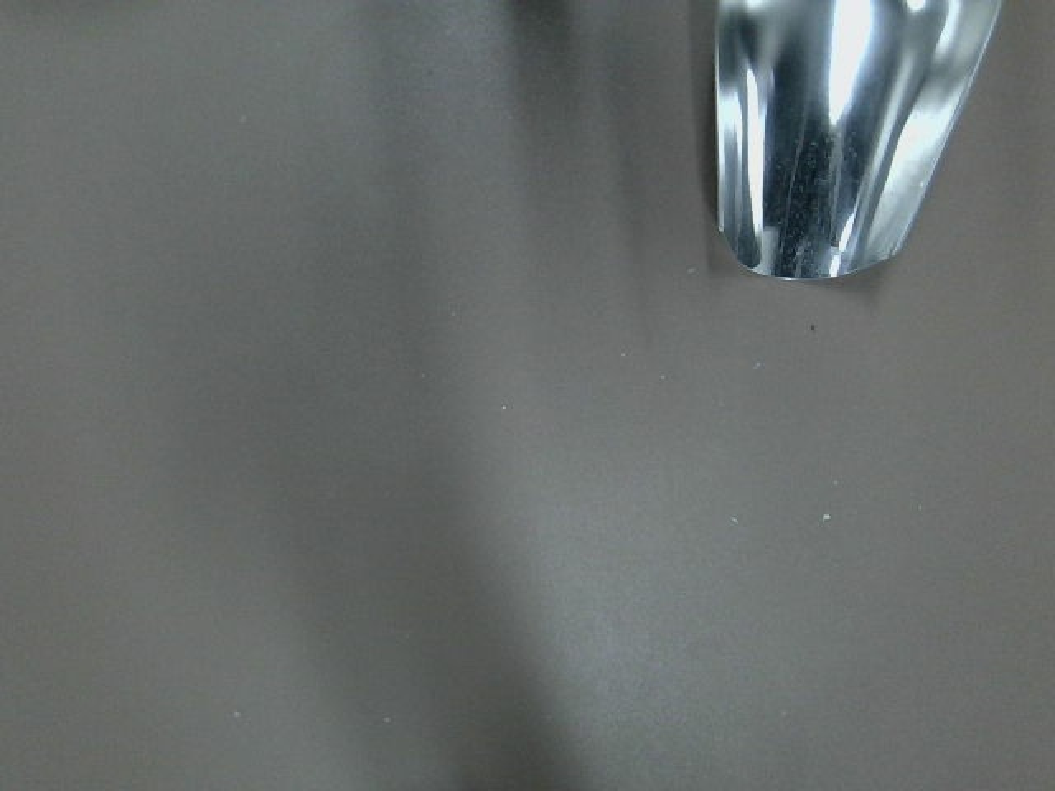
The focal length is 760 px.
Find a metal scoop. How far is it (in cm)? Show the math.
Location: (841, 91)
Opposite edges: (717, 139), (947, 139)
Size in the image = 947 − 717 = 230 px
True size ≈ 8.3 cm
Distance = focal length × true size / size in the image = 760 × 8.3 / 230 = 27.4 cm
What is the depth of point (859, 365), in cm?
31.3
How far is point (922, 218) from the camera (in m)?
0.306
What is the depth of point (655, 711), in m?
0.329
